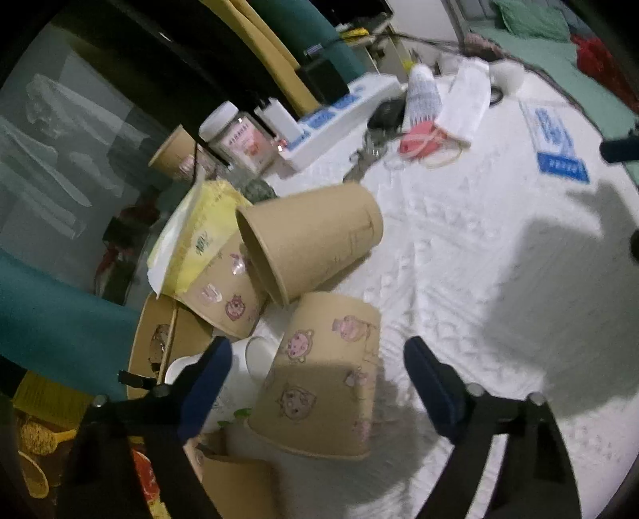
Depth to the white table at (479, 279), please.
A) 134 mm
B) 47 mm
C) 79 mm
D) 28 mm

A

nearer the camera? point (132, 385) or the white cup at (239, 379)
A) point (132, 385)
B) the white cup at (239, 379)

B

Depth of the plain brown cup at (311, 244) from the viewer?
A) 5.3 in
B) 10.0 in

A

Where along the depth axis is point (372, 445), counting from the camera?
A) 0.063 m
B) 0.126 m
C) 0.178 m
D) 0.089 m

B

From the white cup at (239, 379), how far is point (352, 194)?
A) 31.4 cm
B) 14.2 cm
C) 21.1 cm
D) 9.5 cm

B

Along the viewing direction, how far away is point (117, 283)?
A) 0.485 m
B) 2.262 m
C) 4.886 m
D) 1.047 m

A

